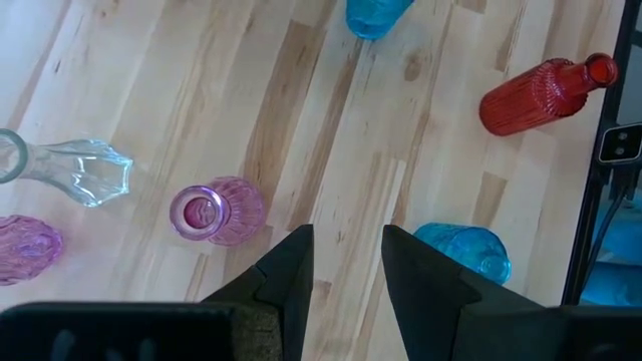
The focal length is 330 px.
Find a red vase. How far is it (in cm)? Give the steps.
Position in the image: (540, 96)
Edges: (539, 65), (557, 118)
Size in pixels = sqrt((557 - 539)^2 + (118 - 65)^2) = 56 px
Real size ≈ 5.3 cm
Depth = focal length * real size / size in pixels = 330 * 5.3 / 56 = 31.2 cm
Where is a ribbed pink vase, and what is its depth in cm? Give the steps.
Position in the image: (30, 240)
Edges: (31, 218), (31, 278)
Size in pixels = 278 - 218 = 60 px
Real size ≈ 5.4 cm
Depth = focal length * real size / size in pixels = 330 * 5.4 / 60 = 29.7 cm
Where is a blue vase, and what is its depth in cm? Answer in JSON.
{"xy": [468, 244], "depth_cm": 28.2}
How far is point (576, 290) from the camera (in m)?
0.383
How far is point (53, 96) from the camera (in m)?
0.332
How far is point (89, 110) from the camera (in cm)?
33.5
